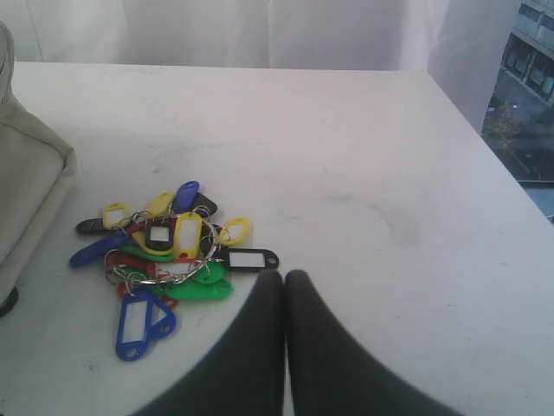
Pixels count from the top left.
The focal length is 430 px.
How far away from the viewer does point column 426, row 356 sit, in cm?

The camera is 29.0 cm from point column 426, row 356.

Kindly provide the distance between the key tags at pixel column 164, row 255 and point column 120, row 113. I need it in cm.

Around 29.7 cm, point to point.

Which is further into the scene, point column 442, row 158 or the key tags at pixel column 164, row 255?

Point column 442, row 158, I'd say.

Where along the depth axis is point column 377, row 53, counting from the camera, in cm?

The depth is 78.2 cm.

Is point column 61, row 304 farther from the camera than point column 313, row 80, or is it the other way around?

That would be point column 313, row 80.

